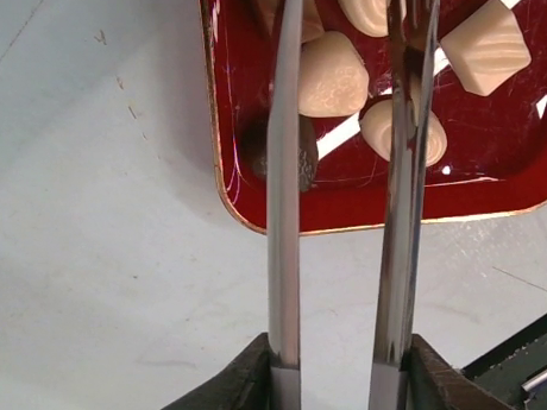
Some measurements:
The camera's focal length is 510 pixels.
<question>Is the red tray located at [517, 149] right of the gripper or left of it? Tell me briefly.</question>
<answer>Pretty sure it's right.</answer>
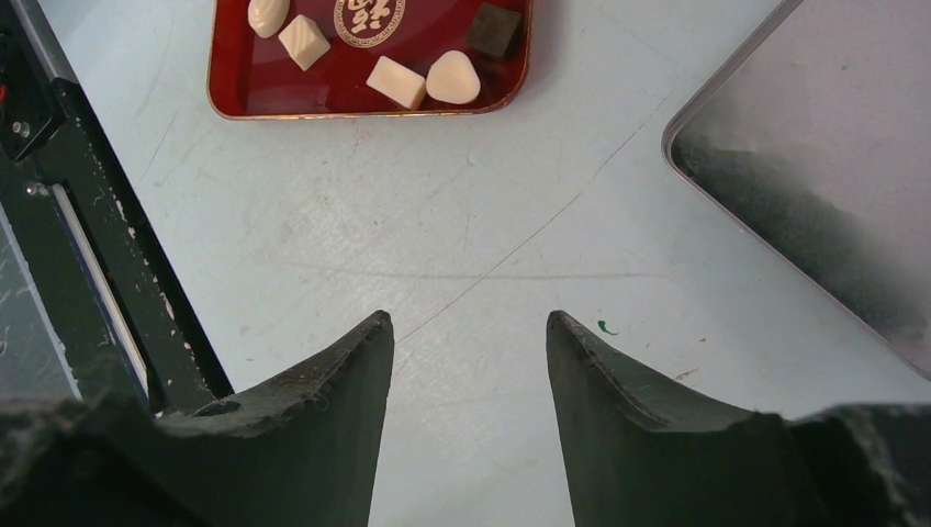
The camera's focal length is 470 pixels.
<question>Is the tray located at [260, 88] right of the gripper or left of it? Tell me briefly.</question>
<answer>Pretty sure it's left.</answer>
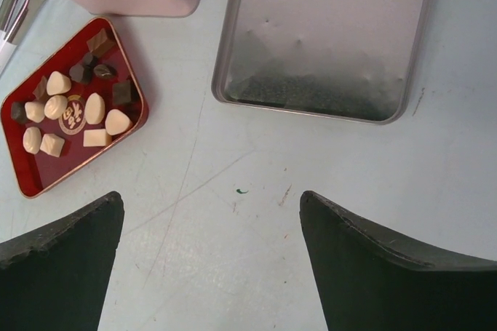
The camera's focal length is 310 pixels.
<question>Is the red tray located at [42, 169] right of the gripper or left of it? Tell me briefly.</question>
<answer>Pretty sure it's left.</answer>
